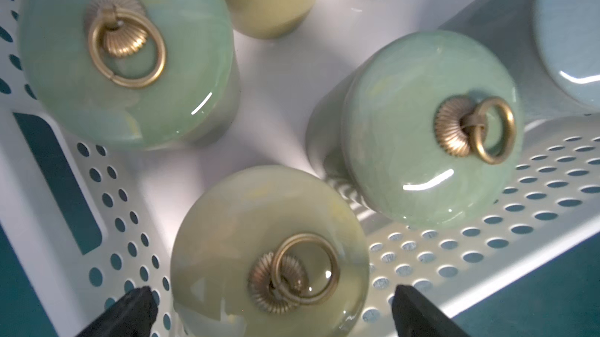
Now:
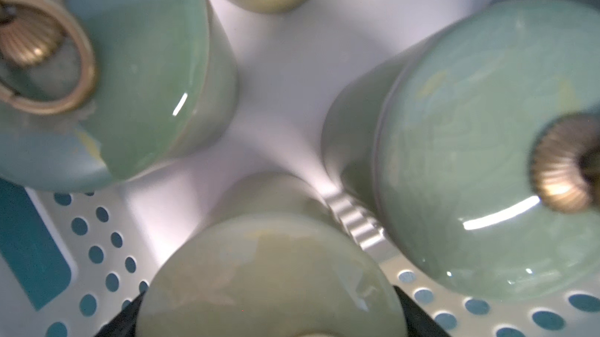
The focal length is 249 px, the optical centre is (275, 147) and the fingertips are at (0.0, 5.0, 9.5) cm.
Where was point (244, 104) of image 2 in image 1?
[243, 109]
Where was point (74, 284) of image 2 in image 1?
[105, 243]
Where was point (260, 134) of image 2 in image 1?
[255, 133]
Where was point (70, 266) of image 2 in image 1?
[101, 230]
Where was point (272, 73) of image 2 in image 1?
[266, 85]
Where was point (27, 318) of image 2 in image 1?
[76, 258]
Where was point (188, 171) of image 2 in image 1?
[195, 164]
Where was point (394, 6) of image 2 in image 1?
[359, 36]
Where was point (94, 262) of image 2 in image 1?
[119, 230]
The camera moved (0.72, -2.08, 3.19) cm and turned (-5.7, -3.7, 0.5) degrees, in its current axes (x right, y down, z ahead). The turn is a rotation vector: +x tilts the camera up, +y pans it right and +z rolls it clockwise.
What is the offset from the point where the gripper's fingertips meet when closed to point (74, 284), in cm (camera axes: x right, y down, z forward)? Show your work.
Match in image 1: (105, 243)
Lens distortion: small
Without the rotation = (105, 243) rotated by (5.7, 3.7, -0.5) degrees = (133, 214)
Parallax in y = 214 − 284 = -70 px
Pixels from centre = 214 − 147 = 67 px
Depth = (focal length × move down − pixels from centre × move ahead) ÷ parallax = (249 × (-2.08) − 67 × 3.19) ÷ (-70) = (-517.92 − 213.73) ÷ (-70) = -731.65 ÷ (-70) = 10.5 cm
Right of the camera ≈ -8.5 cm
Down from the camera ≈ 5.4 cm
From the fingertips = (right, down, depth) − fingertips = (-8.5, 5.4, 10.5) − (0.0, 5.0, 9.5) = (-8.5, 0.4, 1.0) cm
If I closed now, would that point be between the fingertips? no
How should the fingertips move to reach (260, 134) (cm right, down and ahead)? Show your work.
Match in image 1: (255, 133)
Lens distortion: small
Without the rotation = (255, 133) rotated by (5.7, 3.7, -0.5) degrees = (271, 108)
Parallax in y = 108 − 134 = -26 px
Pixels from centre = 108 − 147 = -39 px
Depth = (focal length × move down − pixels from centre × move ahead) ÷ parallax = (249 × (-2.08) − (-39) × 3.19) ÷ (-26) = (-517.92 − (-124.41)) ÷ (-26) = -393.51 ÷ (-26) = 15.1 cm
Right of the camera = (x − centre x) × depth ÷ focal length = (260 − 275) × 15.1 ÷ 249 = -0.9 cm
Down from the camera = (y − centre y) × depth ÷ focal length = (134 − 147) × 15.1 ÷ 249 = -0.8 cm
From the fingertips = (right, down, depth) − fingertips = (-0.9, -0.8, 15.1) − (0.0, 5.0, 9.5) = (-0.9, -5.8, 5.6) cm
If I closed now, would that point be between the fingertips? no
